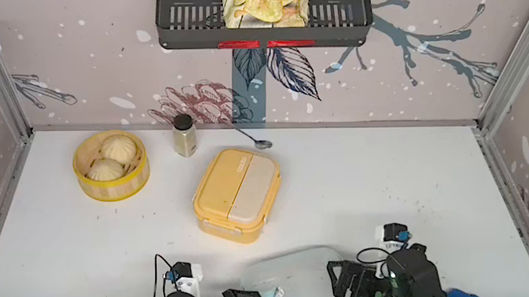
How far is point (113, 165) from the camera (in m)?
1.093
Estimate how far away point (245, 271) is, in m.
0.952
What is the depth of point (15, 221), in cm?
106.9
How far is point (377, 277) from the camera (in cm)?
79.8
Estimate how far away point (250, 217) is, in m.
0.964
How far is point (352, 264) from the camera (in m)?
0.801
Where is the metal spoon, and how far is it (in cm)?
(261, 143), 118.4 cm
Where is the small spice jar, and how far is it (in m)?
(184, 130), 1.112 m
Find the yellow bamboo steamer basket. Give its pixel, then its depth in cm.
(108, 165), 108.0 cm
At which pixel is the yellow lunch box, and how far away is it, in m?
(234, 198), 0.989 m
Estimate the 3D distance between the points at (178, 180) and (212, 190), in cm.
16.4
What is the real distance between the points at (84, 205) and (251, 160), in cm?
39.1
